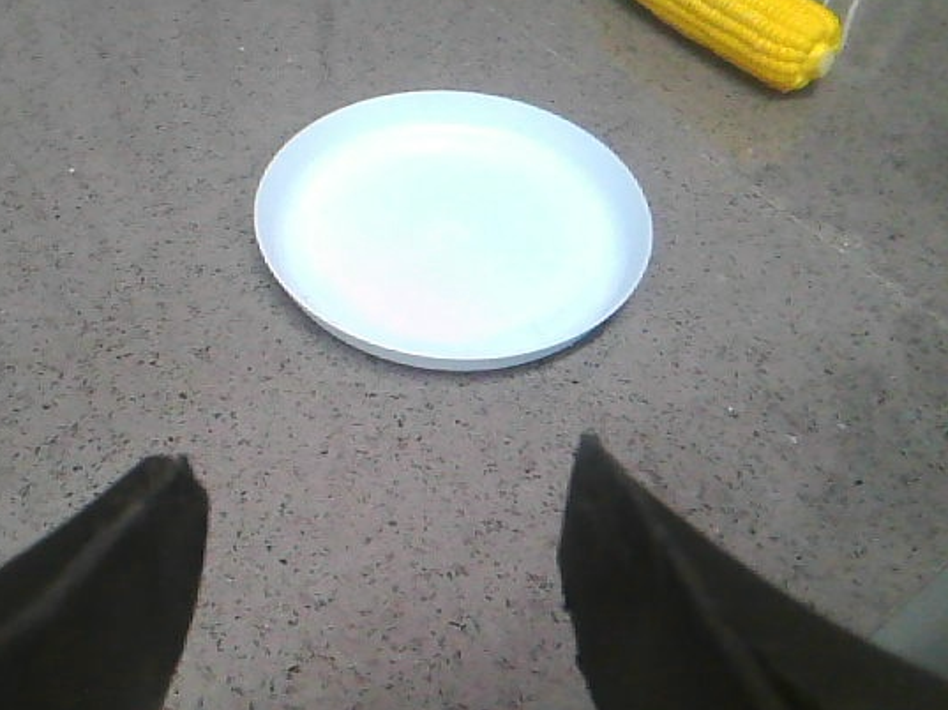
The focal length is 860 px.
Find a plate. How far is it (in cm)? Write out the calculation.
Pixel: (454, 223)
Endpoints: (255, 231), (652, 231)
Apparent span = 652 − 255 = 397 px
True span ≈ 17.9 cm
Depth = focal length × true span ÷ apparent span = 860 × 17.9 ÷ 397 = 38.8 cm
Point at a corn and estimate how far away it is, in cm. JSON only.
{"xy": [722, 6], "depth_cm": 49.9}
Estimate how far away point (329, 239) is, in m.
0.41
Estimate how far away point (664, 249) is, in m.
0.41
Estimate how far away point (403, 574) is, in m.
0.30
